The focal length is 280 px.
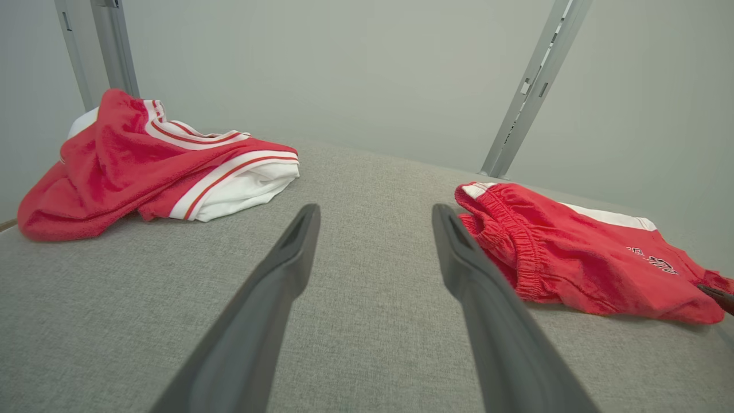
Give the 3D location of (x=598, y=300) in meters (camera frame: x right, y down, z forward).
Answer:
(0.204, 0.090, 0.240)

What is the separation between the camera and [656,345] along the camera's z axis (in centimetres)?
22.8

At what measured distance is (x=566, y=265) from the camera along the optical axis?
229mm

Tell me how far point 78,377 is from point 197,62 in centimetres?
74.2

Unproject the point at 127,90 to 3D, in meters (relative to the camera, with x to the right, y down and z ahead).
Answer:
(-0.634, -0.288, 0.715)

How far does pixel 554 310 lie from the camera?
0.239 meters

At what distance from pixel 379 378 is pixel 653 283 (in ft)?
0.873

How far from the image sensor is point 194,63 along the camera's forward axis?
2.252ft

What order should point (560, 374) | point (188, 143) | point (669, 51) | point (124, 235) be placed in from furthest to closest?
point (669, 51) > point (188, 143) > point (124, 235) > point (560, 374)

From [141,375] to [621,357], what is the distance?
1.117 ft

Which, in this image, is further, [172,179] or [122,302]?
[172,179]

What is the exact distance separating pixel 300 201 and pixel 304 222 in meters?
0.217

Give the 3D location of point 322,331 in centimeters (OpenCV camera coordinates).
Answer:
(-3.1, 9.2, 19.4)

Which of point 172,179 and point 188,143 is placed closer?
point 172,179

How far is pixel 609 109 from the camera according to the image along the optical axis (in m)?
0.691

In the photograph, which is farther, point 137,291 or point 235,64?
point 235,64

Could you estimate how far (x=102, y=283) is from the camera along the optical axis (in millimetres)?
194

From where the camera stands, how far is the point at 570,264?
0.232 meters

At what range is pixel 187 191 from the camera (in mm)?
255

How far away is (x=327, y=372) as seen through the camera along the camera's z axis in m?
0.175

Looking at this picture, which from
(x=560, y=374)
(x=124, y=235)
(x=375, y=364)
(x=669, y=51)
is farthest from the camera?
(x=669, y=51)

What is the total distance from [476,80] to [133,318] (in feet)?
2.457

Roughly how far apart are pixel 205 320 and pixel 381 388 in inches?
4.90
